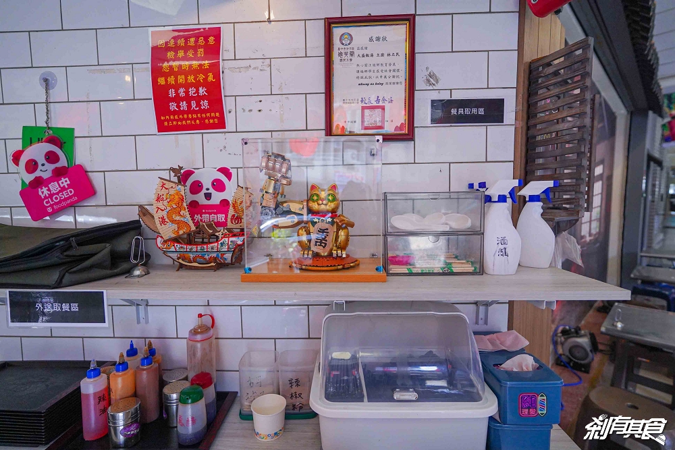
the dragon boat model width across ... 27 cm
width across the acrylic display case seen at (314,209) ... 35 cm
length (the clear plastic cover seen at (399,355)) ... 37 cm
the clear acrylic drawer box seen at (434,233) width estimate ... 23 cm
